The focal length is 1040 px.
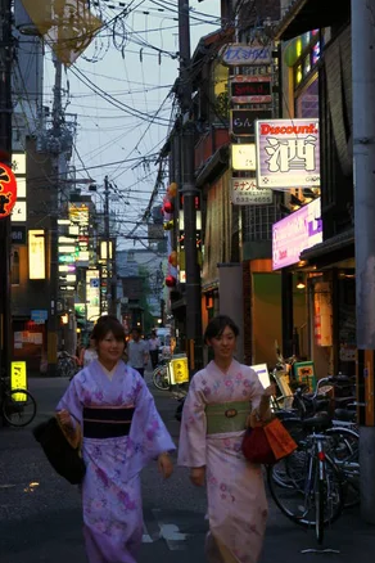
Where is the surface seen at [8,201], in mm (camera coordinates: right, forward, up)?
(-3805, 21992, 1704)

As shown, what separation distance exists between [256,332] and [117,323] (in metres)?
23.2

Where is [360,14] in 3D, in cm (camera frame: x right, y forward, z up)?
(170, 1022, 262)

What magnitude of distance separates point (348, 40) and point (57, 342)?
4200 centimetres

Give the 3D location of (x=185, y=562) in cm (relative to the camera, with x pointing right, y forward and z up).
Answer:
(-2, 856, -229)

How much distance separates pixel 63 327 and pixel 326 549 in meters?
59.8

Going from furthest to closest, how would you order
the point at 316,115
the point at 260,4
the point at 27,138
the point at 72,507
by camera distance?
the point at 27,138 → the point at 260,4 → the point at 316,115 → the point at 72,507

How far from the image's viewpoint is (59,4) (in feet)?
62.0

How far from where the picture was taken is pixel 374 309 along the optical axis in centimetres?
1024

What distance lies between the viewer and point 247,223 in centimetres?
3056

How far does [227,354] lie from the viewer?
7519 millimetres

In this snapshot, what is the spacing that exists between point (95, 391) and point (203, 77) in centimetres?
2981

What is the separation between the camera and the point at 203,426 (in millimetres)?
7410

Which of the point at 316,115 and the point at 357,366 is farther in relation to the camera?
the point at 316,115

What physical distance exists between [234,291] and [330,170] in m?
12.5

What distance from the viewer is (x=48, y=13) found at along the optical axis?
19161 mm

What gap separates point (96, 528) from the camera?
23.1 ft

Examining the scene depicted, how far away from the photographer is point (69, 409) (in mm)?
7283

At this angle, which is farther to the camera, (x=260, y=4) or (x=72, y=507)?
(x=260, y=4)

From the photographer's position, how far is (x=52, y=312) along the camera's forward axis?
56.3m

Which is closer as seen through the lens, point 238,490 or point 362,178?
point 238,490

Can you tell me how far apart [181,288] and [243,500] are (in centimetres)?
3656

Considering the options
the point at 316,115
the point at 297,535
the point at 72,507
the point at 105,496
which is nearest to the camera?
the point at 105,496
